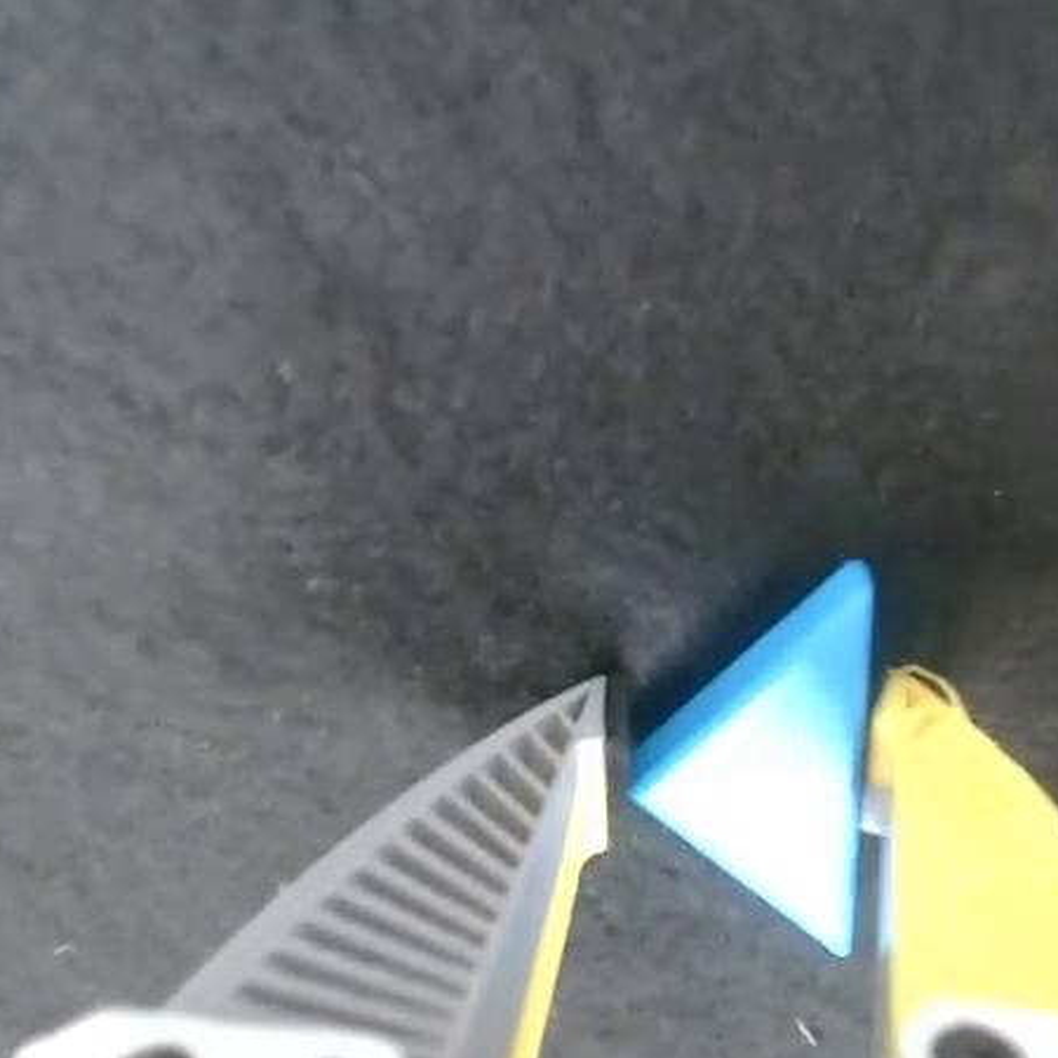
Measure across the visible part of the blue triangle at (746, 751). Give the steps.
True size: about 2.7 cm
Opposite edges: (643, 744), (861, 760)
Size in the image = sqrt((861 - 643)^2 + (760 - 744)^2) = 219 px
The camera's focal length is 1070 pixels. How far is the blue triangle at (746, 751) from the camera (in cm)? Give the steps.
Depth = focal length * true size / size in the image = 1070 * 2.7 / 219 = 13.2 cm
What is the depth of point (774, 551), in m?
0.125
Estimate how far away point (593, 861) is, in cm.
14.0
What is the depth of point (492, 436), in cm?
11.9
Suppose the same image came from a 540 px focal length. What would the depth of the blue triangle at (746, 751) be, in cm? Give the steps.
Depth = focal length * true size / size in the image = 540 * 2.7 / 219 = 6.7 cm
